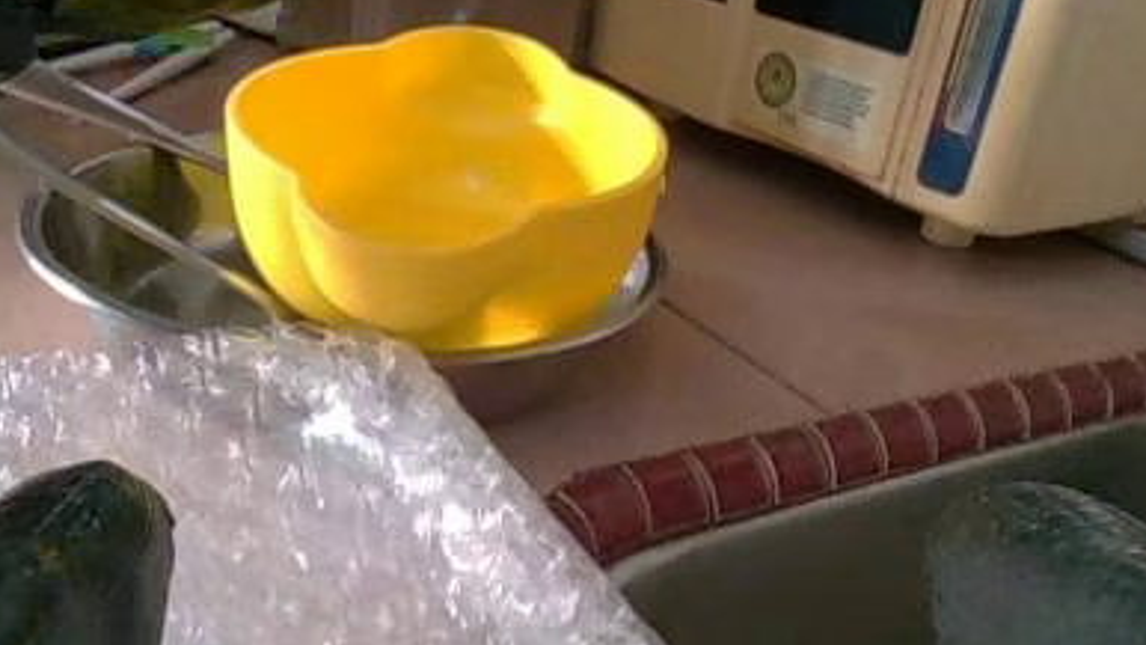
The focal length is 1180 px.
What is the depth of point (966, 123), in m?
0.370
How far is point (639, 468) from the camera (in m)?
0.275
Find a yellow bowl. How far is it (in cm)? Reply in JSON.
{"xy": [443, 188], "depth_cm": 33.1}
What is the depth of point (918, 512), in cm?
31.6
